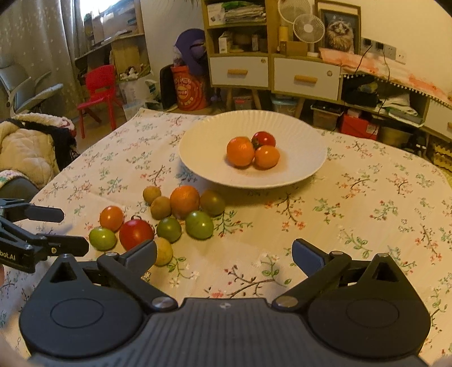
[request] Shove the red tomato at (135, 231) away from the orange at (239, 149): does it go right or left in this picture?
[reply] Left.
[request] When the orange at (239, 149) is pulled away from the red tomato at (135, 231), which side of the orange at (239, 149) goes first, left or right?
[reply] Right.
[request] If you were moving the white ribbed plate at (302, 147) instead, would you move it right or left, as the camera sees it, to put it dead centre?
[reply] Left.
